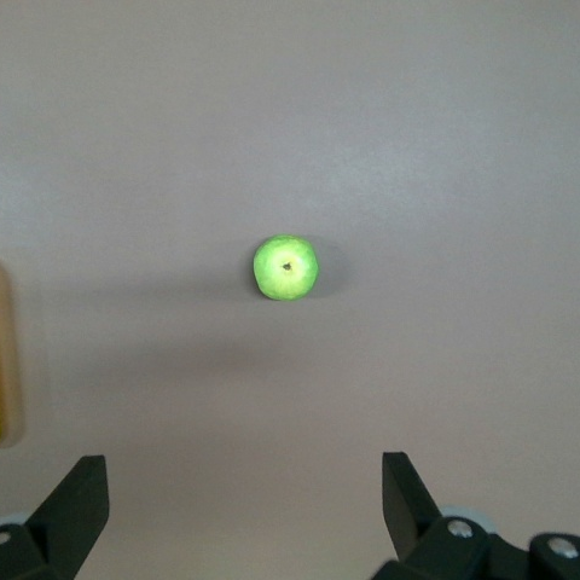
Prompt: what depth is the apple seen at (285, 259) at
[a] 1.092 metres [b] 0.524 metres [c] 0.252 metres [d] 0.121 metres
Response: [b] 0.524 metres

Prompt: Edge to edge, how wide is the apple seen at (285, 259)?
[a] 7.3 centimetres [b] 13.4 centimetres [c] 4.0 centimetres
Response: [a] 7.3 centimetres

